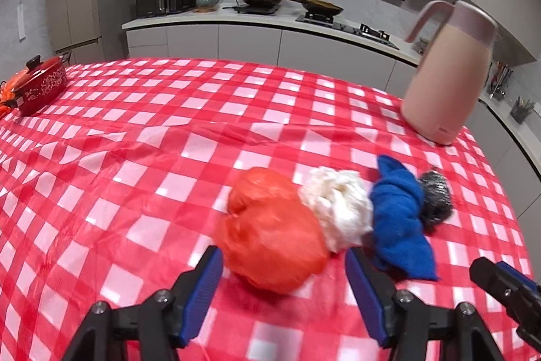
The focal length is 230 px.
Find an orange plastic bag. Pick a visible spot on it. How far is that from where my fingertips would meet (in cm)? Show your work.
Where the fingertips would meet: at (280, 250), depth ~ 13.1 cm
Orange plastic bag: at (274, 244), depth ~ 13.1 cm
Ahead = object depth - fingertip depth = 13.1 - 13.1 = 0.0 cm
Right of the fingertips ~ -0.3 cm
Down from the fingertips ~ -0.4 cm
Total distance = sqrt(ahead**2 + right**2 + down**2) = sqrt(0.0**2 + (-0.3)**2 + (-0.4)**2) = 0.5 cm
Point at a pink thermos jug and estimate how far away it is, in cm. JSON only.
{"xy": [441, 97], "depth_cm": 28.9}
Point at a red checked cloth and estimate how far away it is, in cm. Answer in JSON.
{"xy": [106, 189], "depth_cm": 19.6}
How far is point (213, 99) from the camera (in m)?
0.327
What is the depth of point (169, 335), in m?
0.058
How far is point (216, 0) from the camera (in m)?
1.401
